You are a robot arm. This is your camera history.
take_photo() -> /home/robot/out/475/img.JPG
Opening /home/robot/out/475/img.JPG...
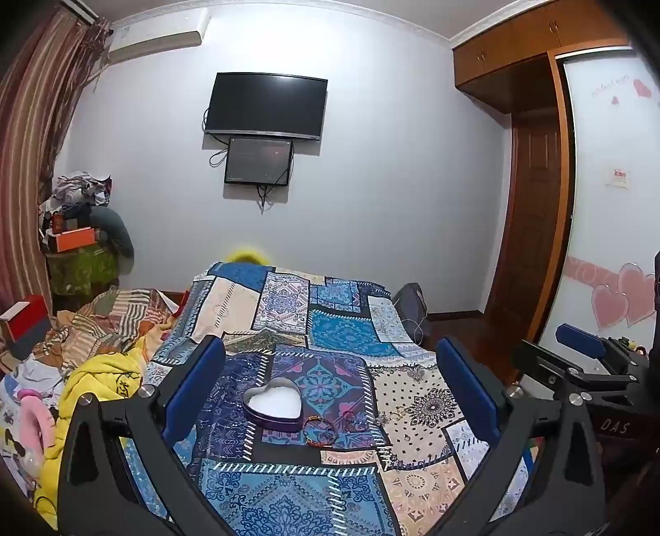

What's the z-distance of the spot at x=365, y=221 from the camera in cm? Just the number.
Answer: 170.2
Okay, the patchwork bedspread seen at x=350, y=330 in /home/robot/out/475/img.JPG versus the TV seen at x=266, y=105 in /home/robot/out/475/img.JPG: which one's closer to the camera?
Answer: patchwork bedspread
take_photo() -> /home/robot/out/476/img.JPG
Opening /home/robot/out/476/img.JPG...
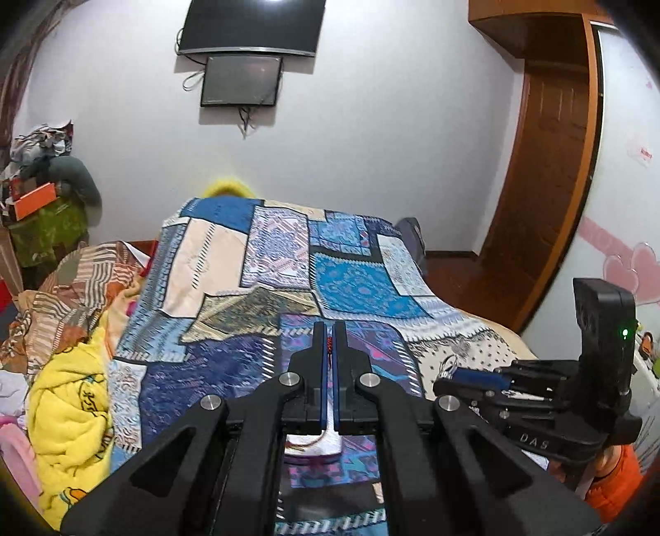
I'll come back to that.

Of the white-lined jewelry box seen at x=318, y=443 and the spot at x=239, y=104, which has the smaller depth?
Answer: white-lined jewelry box seen at x=318, y=443
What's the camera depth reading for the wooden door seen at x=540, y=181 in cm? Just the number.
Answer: 135.3
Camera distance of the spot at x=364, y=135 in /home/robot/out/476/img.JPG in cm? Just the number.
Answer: 135.6
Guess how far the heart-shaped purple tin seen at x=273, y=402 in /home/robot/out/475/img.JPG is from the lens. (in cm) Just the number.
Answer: 35.7
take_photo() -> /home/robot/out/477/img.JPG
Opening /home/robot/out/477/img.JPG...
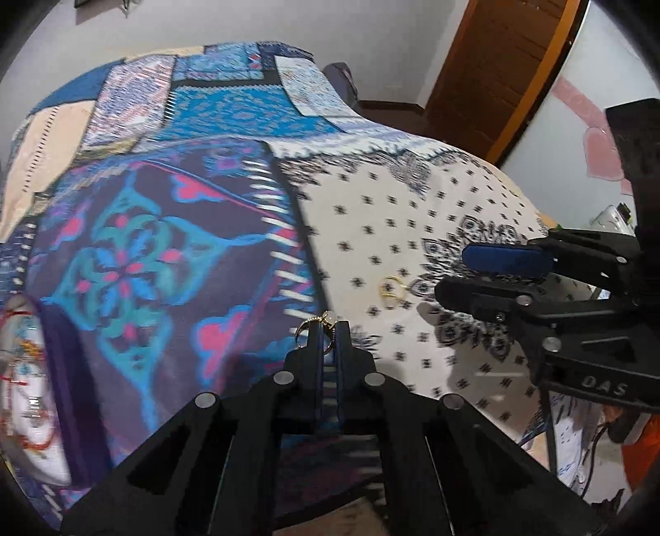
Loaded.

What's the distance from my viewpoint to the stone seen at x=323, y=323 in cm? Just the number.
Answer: 12.0
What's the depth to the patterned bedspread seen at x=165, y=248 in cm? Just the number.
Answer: 10.9
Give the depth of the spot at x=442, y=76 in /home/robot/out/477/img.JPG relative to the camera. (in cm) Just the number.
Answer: 139.6
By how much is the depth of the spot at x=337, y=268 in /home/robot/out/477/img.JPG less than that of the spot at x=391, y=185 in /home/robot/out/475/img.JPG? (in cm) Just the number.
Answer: 152.5
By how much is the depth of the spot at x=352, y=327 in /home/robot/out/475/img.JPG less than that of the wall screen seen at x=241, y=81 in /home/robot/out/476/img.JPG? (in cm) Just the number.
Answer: 12.6
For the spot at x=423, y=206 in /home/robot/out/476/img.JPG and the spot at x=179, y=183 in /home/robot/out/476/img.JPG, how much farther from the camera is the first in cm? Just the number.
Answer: 55.2
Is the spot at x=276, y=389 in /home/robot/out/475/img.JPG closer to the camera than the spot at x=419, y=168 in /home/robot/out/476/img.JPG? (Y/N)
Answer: Y
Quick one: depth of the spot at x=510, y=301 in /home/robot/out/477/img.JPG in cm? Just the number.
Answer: 8.4
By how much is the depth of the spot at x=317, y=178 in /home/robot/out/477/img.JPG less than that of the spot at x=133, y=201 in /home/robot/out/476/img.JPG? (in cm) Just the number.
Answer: 97.3
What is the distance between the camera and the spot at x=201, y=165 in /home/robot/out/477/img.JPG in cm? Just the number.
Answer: 14.6
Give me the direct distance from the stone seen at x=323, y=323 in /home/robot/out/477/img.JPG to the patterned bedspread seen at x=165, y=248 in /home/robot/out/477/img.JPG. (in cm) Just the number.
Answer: 8.9
